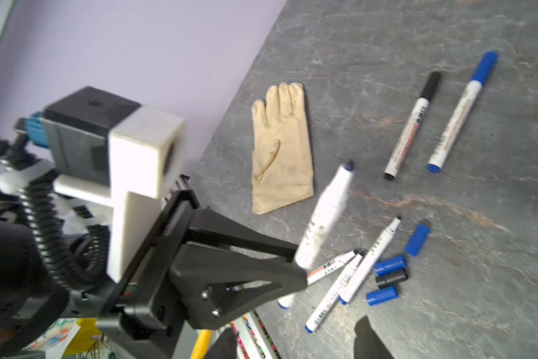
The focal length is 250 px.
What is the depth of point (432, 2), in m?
0.35
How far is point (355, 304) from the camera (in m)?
0.31
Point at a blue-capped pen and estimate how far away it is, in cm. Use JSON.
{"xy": [488, 62], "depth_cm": 27.6}
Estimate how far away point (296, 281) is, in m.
0.16
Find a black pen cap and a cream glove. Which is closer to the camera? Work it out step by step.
Black pen cap: pixel (434, 78), depth ≈ 30.9 cm
Cream glove: pixel (282, 160), depth ≈ 44.8 cm
Compare the depths: 30.9 < 44.8
Answer: black pen cap
